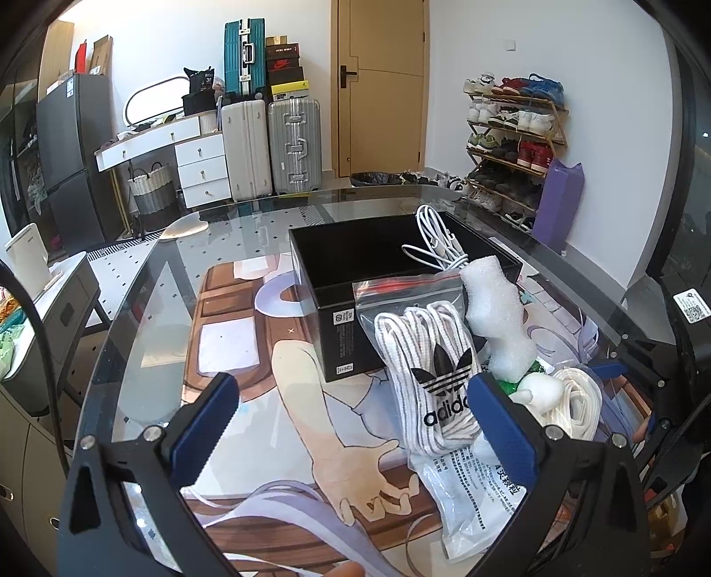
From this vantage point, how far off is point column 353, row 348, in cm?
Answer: 18.1
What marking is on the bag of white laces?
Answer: Black adidas logo
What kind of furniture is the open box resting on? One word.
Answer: Table
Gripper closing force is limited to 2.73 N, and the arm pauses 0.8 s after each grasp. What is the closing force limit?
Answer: The gripper closing force is limited to 2.73 N.
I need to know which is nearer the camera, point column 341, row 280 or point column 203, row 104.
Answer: point column 341, row 280
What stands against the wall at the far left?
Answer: It is a dark grey refrigerator.
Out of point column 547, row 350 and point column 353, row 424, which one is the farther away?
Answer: point column 547, row 350
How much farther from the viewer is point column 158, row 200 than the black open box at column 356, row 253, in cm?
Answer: 120.4
